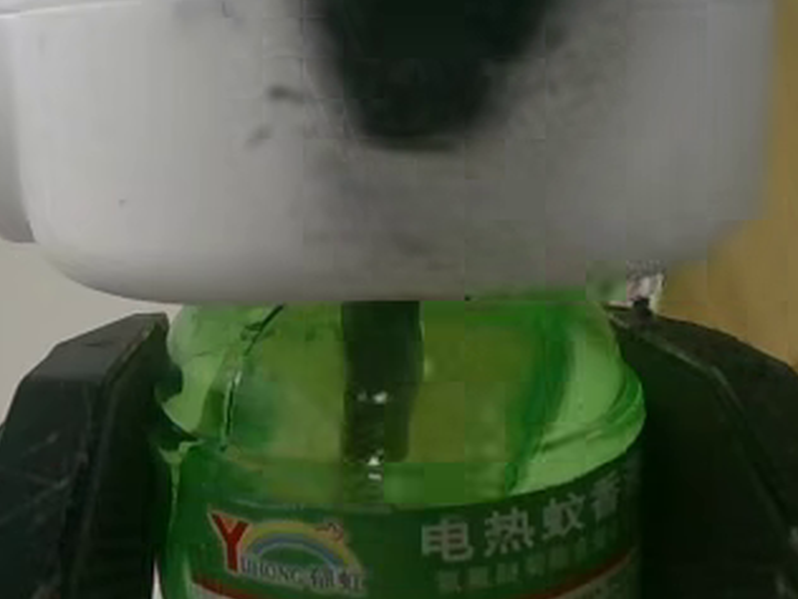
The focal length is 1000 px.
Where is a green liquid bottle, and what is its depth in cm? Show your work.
Pixel: (400, 587)
Opposite edges: (167, 541), (634, 533)
Span in pixels = sqrt((634 - 167)^2 + (541 - 533)^2) = 467 px
True span: about 3.5 cm
Depth = focal length * true span / span in pixels = 1000 * 3.5 / 467 = 7.5 cm
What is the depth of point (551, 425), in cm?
7.1
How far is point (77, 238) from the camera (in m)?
0.072
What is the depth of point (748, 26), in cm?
6.5
